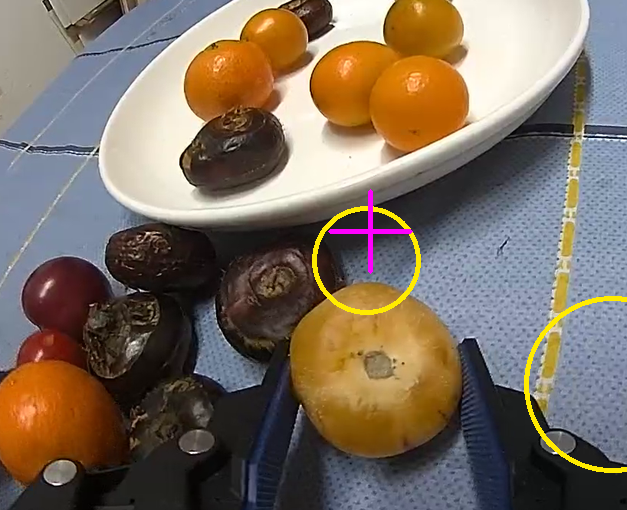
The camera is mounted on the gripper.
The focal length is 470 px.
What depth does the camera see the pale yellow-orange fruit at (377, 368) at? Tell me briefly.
I'd estimate 101 mm.

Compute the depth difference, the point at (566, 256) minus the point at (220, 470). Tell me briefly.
It's 53 mm deeper.

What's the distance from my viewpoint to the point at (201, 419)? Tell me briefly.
Depth: 123 mm.

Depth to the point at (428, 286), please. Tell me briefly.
Roughly 145 mm.

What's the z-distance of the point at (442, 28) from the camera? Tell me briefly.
Somewhere near 184 mm.

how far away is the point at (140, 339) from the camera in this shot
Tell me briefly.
Around 148 mm.

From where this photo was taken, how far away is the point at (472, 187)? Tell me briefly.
The camera is 163 mm from the point at (472, 187).

